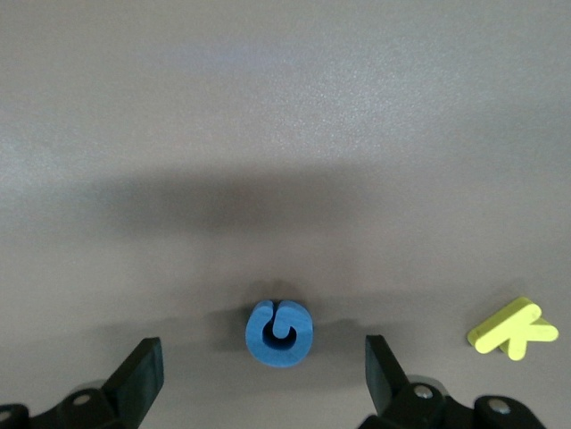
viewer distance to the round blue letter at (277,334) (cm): 16
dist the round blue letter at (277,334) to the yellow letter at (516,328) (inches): 4
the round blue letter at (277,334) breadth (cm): 3
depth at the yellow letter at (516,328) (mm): 154
